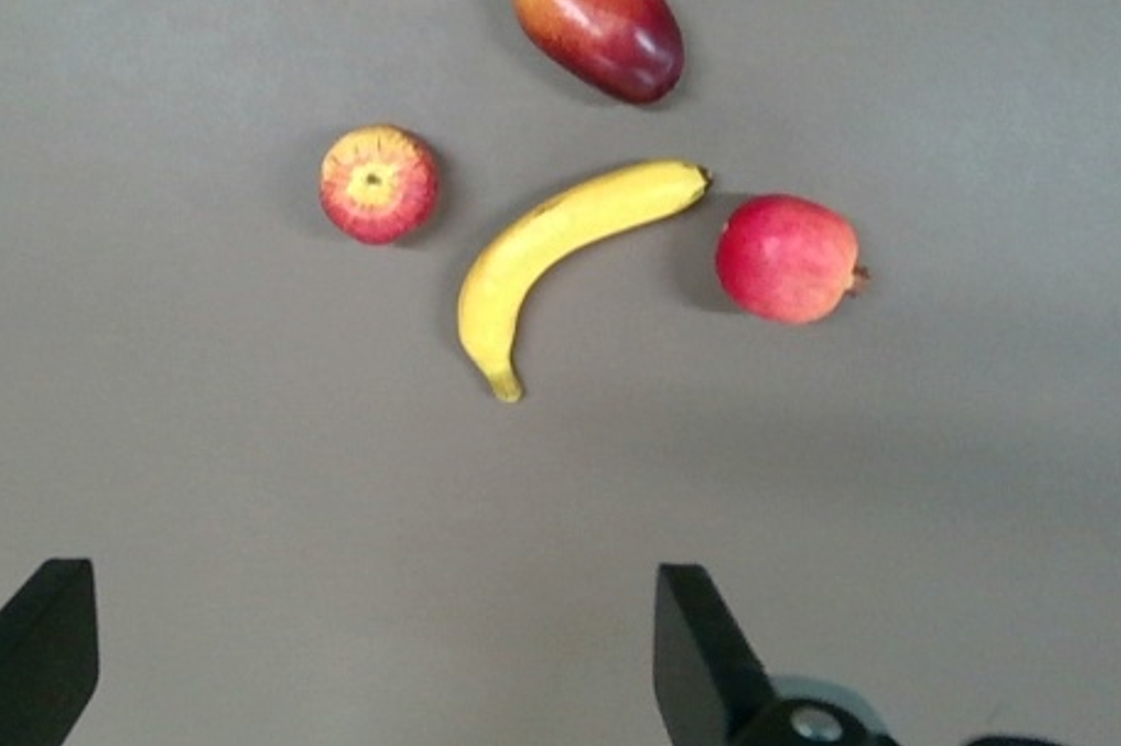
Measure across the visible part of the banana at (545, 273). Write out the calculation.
True size ≈ 16.2 cm
Edge pixels: (471, 356), (648, 162)
Size in the image = √((648 - 471)² + (356 - 162)²) = 263 px
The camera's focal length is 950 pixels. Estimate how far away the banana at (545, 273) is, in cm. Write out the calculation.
Distance from the camera = focal length × true size / size in the image = 950 × 16.2 / 263 = 58.5 cm
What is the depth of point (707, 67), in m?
0.593
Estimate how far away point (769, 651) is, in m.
0.627
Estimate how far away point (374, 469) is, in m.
0.643
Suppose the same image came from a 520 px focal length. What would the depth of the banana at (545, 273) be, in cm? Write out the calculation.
Distance from the camera = focal length × true size / size in the image = 520 × 16.2 / 263 = 32.0 cm
